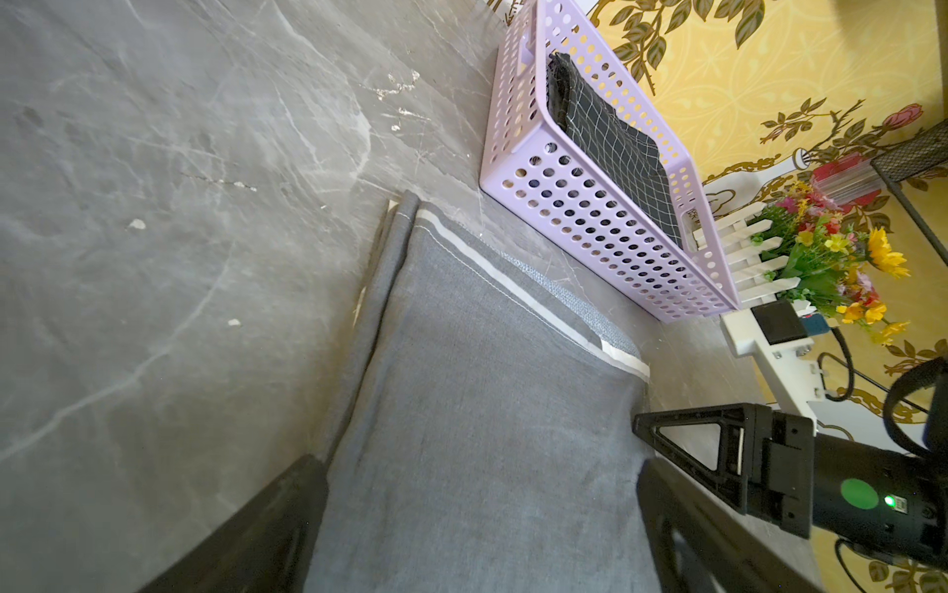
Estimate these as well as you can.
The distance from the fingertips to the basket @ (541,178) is 21.4 centimetres.
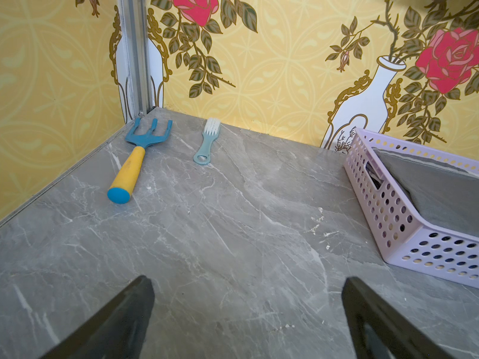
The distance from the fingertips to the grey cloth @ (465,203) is 40.1 centimetres.
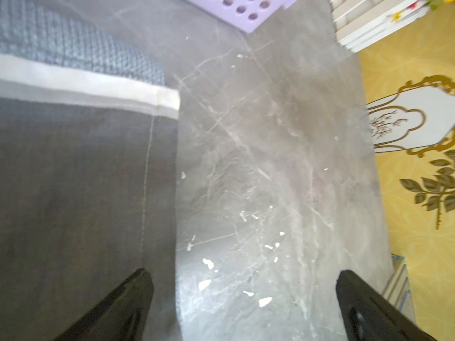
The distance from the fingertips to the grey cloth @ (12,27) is 16.6 centimetres.
